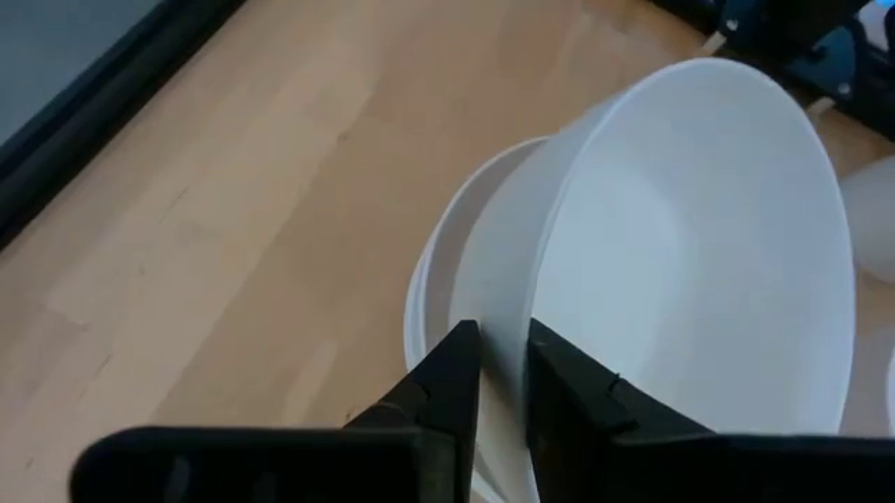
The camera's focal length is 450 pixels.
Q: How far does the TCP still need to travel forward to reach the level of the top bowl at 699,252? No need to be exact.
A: 0.08 meters
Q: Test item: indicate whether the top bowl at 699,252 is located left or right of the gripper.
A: Right
